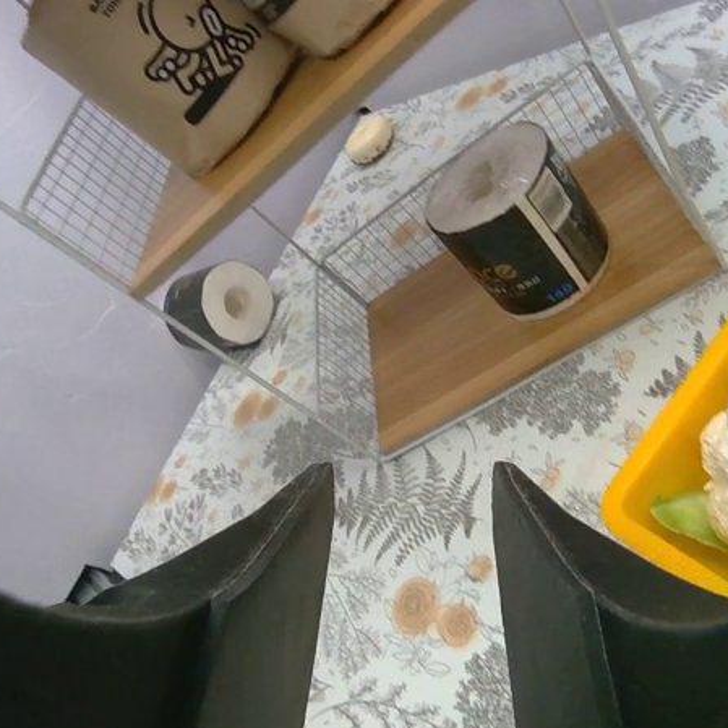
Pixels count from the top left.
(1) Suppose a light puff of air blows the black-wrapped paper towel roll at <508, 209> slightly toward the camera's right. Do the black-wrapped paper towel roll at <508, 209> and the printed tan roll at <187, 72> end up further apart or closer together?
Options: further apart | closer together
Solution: further apart
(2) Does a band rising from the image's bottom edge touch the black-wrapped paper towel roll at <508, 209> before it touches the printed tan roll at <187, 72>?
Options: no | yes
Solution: yes
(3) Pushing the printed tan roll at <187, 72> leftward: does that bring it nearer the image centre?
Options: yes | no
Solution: no
